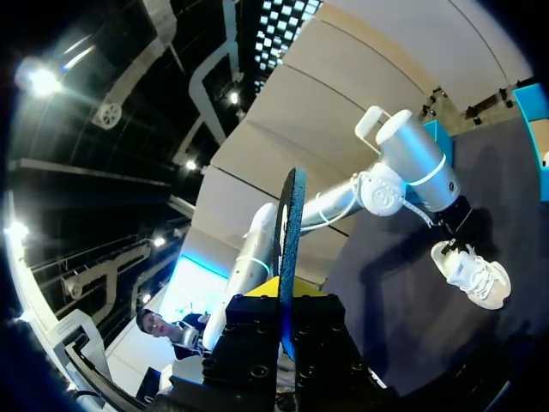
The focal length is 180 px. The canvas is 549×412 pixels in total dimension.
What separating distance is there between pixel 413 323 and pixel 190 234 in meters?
2.147

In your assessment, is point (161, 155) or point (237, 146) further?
point (161, 155)

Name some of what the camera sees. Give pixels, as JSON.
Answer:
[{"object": "insole", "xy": [289, 232]}, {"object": "shoe", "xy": [473, 275]}]

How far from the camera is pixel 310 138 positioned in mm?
1900

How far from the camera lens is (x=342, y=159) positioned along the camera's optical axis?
1.991 meters

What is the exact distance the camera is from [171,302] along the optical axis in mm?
1562

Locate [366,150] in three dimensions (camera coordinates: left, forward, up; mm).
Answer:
(-975, 1955, 734)

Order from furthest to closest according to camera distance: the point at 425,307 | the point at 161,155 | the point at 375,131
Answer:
1. the point at 161,155
2. the point at 375,131
3. the point at 425,307

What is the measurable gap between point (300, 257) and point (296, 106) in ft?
5.592

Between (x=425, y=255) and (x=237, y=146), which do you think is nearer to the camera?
(x=425, y=255)

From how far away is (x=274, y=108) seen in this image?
5.794ft

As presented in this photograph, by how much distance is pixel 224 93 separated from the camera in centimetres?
465.9

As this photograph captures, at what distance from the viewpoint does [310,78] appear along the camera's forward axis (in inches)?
64.39

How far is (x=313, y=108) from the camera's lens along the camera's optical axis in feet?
5.828

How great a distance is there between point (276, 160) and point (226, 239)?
1.027 m

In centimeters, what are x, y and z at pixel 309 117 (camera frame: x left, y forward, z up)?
(-25.5, 181.3, 104.7)

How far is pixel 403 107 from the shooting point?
1.656 metres

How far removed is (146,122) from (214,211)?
3586mm
